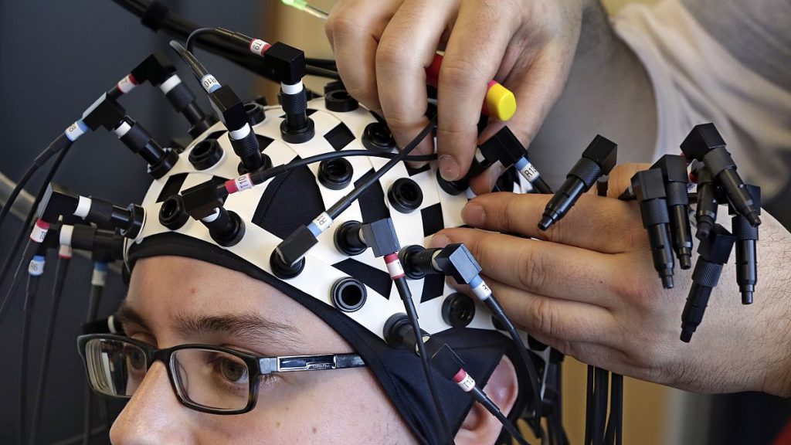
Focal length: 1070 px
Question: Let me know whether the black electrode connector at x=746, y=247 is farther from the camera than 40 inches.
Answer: no

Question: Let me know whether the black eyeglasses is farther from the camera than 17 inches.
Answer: yes

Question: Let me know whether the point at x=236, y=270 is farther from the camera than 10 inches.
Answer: yes

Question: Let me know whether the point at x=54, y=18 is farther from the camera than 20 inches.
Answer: yes

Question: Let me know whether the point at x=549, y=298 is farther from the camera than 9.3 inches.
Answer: yes

